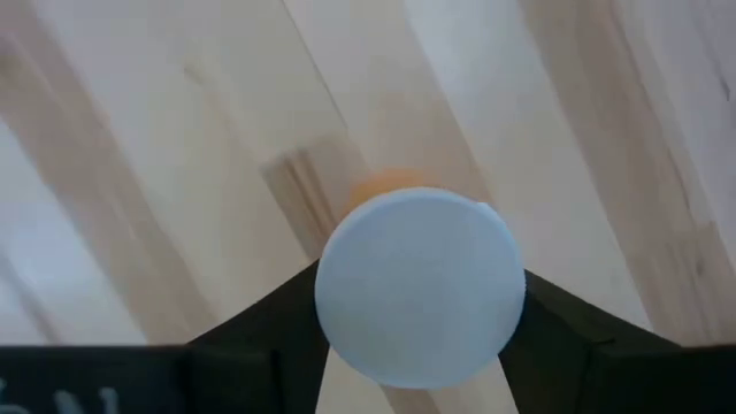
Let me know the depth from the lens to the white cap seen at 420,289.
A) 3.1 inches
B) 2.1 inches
A
